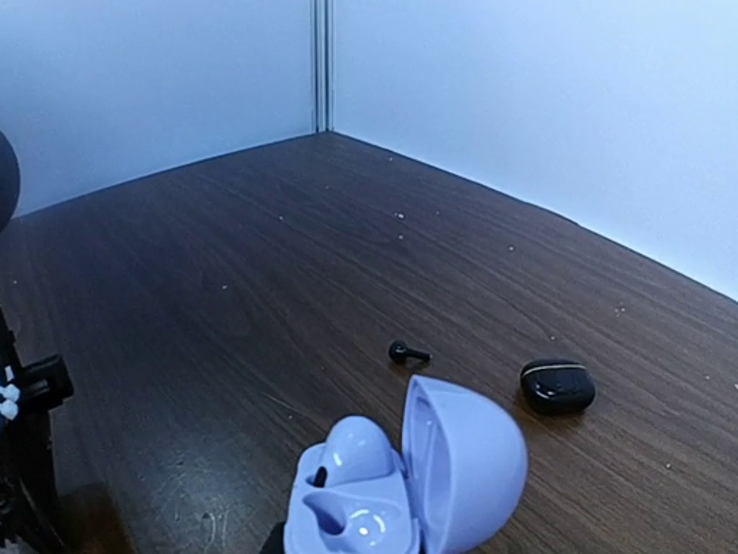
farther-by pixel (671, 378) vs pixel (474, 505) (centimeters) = 29
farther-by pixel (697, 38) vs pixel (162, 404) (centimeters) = 10
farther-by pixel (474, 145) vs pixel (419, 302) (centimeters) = 27
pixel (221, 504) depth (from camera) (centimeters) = 25
